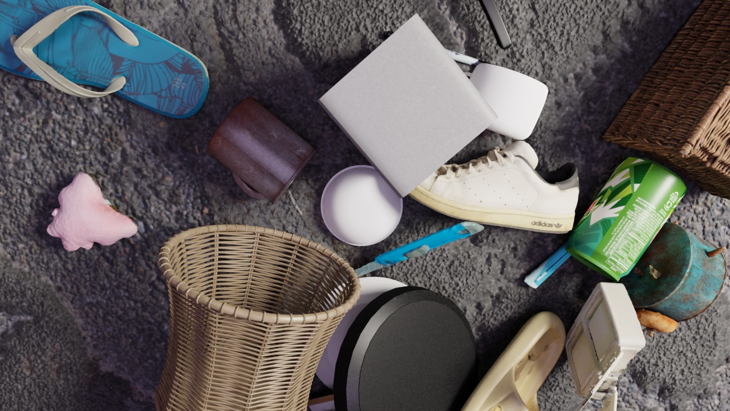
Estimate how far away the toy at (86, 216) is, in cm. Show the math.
Edges: (76, 174), (134, 235)
True span parallel to the image plane ≈ 10.8 cm
Apparent span = √((134 - 76)² + (235 - 174)²) = 84 px
Focal length ≈ 520 px
Distance = focal length × true span / apparent span = 520 × 10.8 / 84 = 66.9 cm
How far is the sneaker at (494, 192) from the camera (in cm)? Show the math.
Edges: (411, 192), (575, 213)
True span parallel to the image plane ≈ 20.7 cm
Apparent span = √((575 - 411)² + (213 - 192)²) = 165 px
Distance = focal length × true span / apparent span = 520 × 20.7 / 165 = 65.2 cm
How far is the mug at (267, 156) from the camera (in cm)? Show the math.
Edges: (221, 122), (292, 180)
True span parallel to the image plane ≈ 11.5 cm
Apparent span = √((292 - 221)² + (180 - 122)²) = 92 px
Distance = focal length × true span / apparent span = 520 × 11.5 / 92 = 65.0 cm
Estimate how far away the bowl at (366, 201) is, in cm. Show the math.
Edges: (320, 205), (403, 205)
True span parallel to the image plane ≈ 10.8 cm
Apparent span = 403 - 320 = 83 px
Distance = focal length × true span / apparent span = 520 × 10.8 / 83 = 67.7 cm
